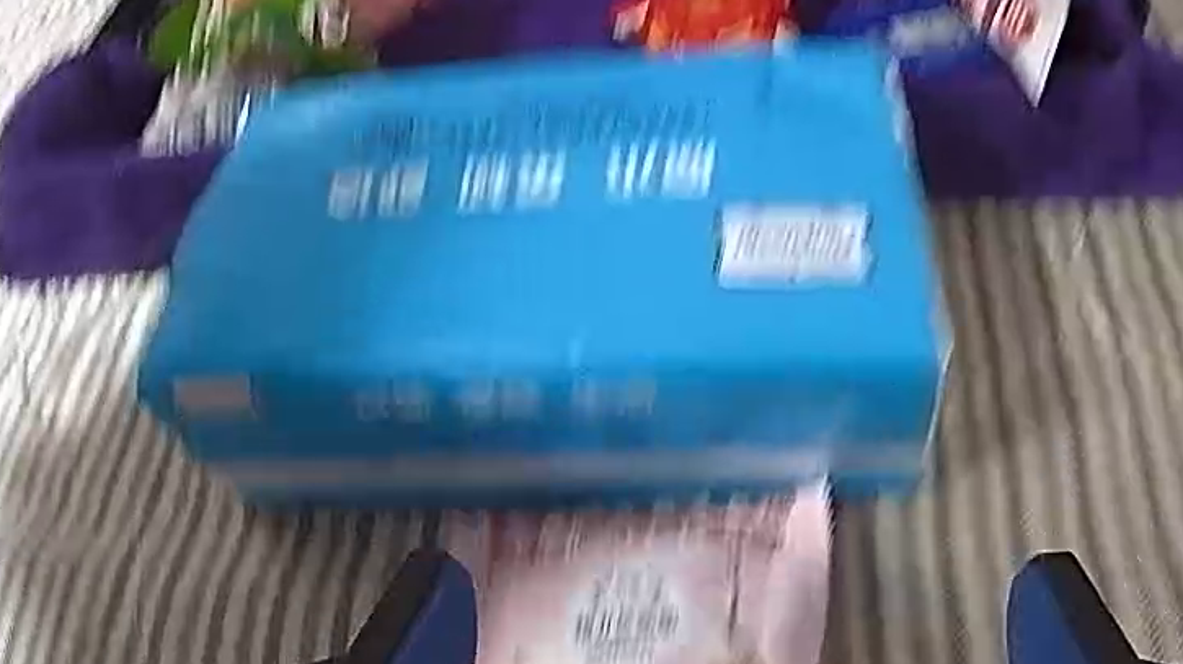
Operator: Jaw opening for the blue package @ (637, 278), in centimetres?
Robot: 9.3
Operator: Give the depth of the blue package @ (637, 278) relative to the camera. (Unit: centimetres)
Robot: 17.4
